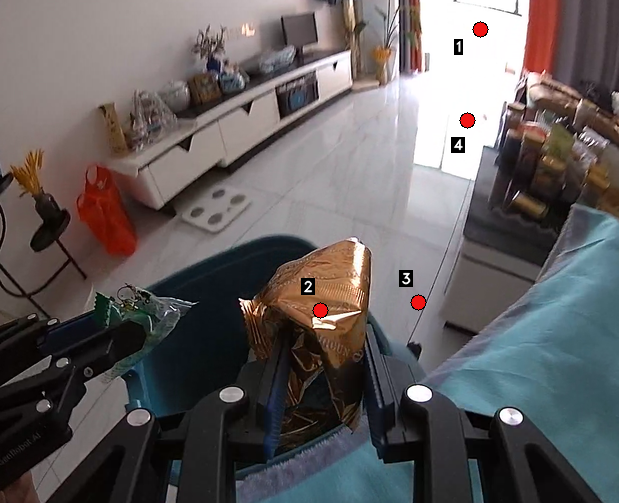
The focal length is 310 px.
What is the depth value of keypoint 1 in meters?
2.41 m from the camera.
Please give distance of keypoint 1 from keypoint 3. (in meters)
About 3.42 m apart.
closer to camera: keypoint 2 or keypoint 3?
Keypoint 2.
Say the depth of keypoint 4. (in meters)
2.06 m or so.
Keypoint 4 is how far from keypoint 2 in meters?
Estimated: 2.55 m.
